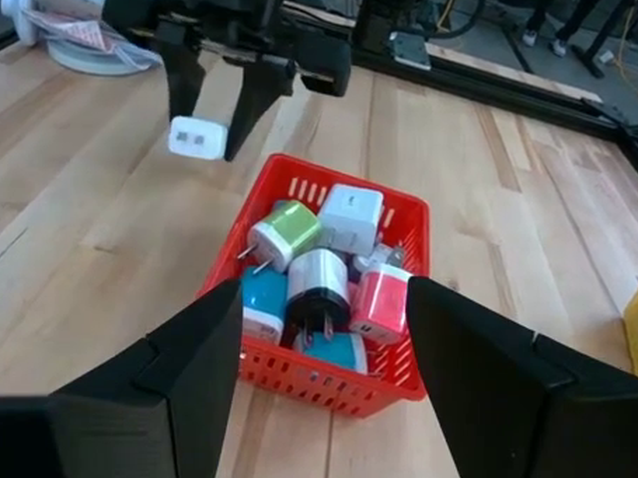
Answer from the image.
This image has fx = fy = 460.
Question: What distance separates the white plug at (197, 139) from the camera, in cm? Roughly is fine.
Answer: around 33 cm

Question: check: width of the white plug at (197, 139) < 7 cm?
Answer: yes

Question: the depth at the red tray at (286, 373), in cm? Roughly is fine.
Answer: around 22 cm

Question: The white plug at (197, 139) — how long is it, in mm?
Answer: around 40 mm

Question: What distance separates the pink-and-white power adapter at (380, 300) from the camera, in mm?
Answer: around 239 mm

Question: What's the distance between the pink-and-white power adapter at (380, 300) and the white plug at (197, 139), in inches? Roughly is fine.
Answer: around 7 in

